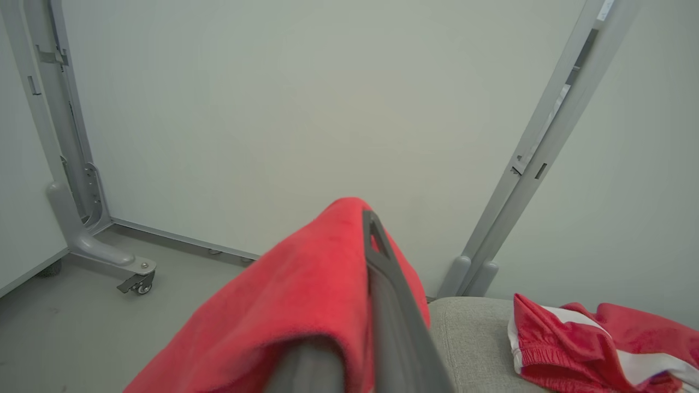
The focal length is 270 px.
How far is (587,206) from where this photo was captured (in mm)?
552

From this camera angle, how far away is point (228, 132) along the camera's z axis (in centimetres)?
58.0

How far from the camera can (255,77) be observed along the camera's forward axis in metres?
0.519

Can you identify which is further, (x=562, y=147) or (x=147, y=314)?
(x=147, y=314)

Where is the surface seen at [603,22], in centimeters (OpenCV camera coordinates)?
(42.3, -29.2, 41.6)

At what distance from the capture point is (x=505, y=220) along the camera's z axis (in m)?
0.597

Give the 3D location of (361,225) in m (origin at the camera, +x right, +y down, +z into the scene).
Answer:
(0.004, 0.010, 0.095)

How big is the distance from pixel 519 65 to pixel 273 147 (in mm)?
495

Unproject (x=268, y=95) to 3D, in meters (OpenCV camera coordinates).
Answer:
(-0.162, -0.205, 0.533)

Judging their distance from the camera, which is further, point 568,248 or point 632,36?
point 568,248

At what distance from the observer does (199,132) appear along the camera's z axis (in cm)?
58.7

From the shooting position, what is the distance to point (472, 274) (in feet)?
2.193

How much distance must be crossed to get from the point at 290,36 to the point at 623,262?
2.882ft

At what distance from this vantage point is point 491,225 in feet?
1.995

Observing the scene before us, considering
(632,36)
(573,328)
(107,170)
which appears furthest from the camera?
(107,170)

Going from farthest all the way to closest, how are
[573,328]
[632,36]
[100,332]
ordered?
[100,332], [632,36], [573,328]

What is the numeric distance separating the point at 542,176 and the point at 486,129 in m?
0.160

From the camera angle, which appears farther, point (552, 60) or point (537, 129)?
point (537, 129)

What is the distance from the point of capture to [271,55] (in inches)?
19.55

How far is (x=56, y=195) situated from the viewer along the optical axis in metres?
0.540

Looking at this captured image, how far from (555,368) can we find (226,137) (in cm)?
65.2

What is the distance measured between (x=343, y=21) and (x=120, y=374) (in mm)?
778

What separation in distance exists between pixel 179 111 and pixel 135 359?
20.46 inches
